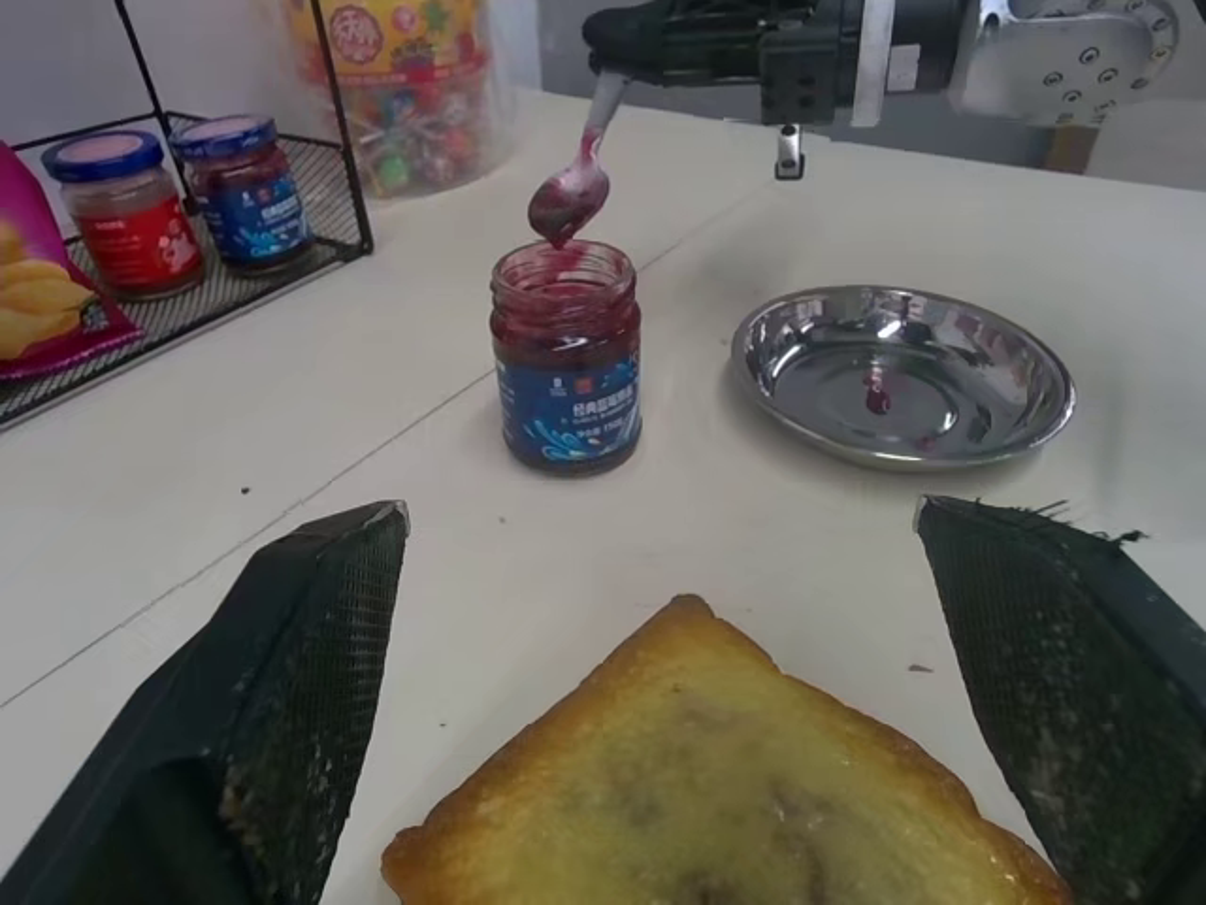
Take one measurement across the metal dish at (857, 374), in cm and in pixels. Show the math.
Physical size ~ 14.0 cm
Endpoints: (732, 360), (1074, 399)
Apparent size = sqrt((1074 - 732)**2 + (399 - 360)**2) = 344 px
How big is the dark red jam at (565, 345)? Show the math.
Physical size ~ 8.9 cm
Endpoints: (565, 244), (565, 472)
Apparent size = 472 - 244 = 228 px
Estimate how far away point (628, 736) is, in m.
0.195
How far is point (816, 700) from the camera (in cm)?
20.1
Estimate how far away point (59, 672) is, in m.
0.239
